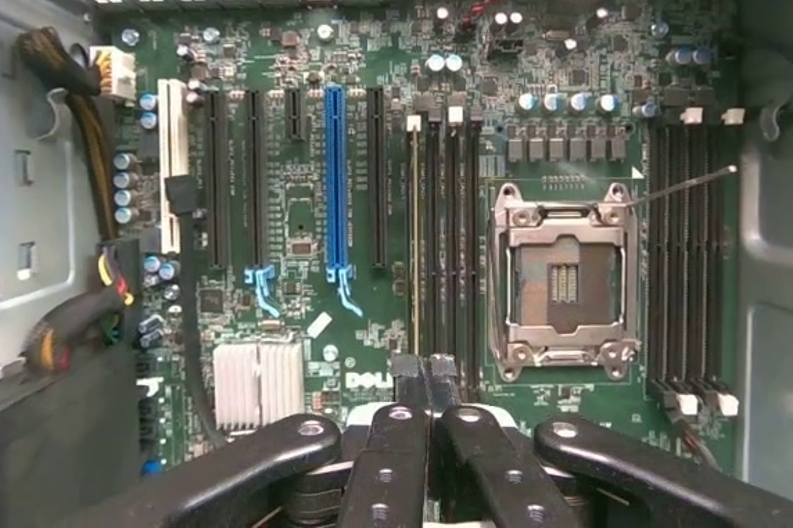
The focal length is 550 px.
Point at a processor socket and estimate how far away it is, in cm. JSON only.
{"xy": [563, 268], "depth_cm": 28.4}
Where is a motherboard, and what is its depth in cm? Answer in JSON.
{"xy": [424, 173], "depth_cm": 28.4}
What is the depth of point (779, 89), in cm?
25.8
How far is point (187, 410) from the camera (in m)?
0.29
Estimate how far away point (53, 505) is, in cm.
20.1
